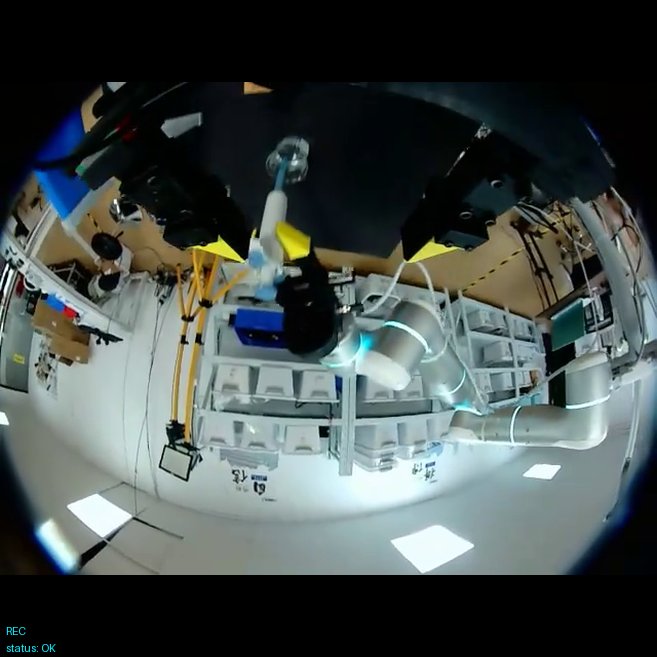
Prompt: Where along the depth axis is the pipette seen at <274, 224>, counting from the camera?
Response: 0.19 m

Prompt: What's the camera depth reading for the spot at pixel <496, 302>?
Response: 2.29 m

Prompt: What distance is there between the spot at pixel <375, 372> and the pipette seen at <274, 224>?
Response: 0.29 m

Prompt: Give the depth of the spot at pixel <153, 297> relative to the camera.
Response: 1.98 m

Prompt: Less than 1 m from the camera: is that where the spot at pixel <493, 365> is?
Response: no

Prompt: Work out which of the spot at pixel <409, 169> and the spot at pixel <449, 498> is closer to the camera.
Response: the spot at pixel <409, 169>

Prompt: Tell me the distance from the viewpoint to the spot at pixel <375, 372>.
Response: 0.37 m

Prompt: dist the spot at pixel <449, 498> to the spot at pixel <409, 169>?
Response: 3.27 m

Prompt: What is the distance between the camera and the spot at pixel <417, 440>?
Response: 1.63 m

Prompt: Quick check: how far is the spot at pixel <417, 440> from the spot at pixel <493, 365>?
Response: 2.06 m

